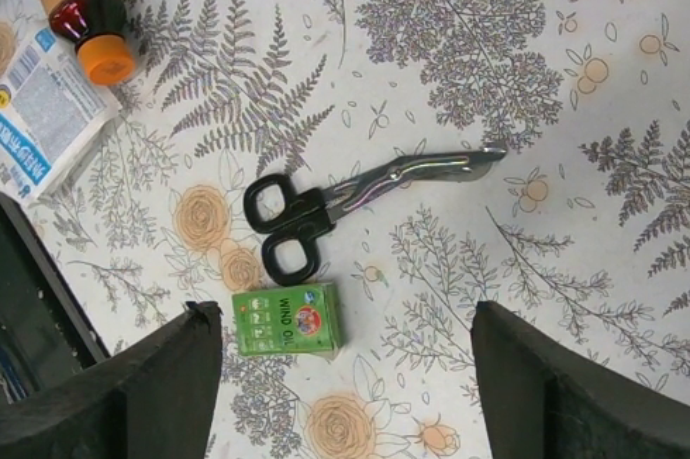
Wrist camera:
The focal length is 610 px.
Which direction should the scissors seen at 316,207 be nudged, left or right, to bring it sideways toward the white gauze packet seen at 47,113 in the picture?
left

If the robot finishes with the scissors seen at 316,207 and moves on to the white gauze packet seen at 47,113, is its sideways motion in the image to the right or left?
left

